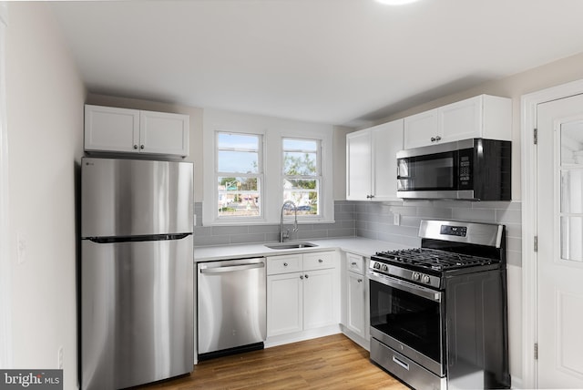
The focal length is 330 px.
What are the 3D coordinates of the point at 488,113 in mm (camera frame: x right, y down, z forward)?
(1434, -593, 2430)

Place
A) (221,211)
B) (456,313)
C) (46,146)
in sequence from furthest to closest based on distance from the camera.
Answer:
(221,211), (456,313), (46,146)

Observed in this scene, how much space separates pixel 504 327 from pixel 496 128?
150cm

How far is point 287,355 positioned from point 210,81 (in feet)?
8.22

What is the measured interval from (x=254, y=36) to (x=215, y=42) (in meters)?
0.25

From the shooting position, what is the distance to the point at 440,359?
228 centimetres

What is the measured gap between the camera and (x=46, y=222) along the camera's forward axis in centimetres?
162

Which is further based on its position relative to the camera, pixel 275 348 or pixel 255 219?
pixel 255 219

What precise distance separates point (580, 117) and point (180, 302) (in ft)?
10.1

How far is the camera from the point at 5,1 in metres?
1.12

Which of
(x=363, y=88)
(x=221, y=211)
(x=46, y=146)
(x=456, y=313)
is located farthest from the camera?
(x=221, y=211)

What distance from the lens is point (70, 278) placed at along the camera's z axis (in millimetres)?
2186

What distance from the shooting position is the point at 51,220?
5.62 ft

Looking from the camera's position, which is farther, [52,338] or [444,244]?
[444,244]

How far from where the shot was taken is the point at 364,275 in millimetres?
3133

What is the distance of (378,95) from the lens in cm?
304

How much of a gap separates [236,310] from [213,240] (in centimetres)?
86

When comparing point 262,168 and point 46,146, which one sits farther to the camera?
point 262,168

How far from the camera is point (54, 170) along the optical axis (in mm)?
1791

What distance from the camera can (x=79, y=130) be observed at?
257cm

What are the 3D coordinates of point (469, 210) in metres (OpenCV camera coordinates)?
(1.50, 0.13, 2.82)

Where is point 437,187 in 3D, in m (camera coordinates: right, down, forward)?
(1.17, -0.06, 2.68)

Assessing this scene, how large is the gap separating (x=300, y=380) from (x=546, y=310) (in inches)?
73.1
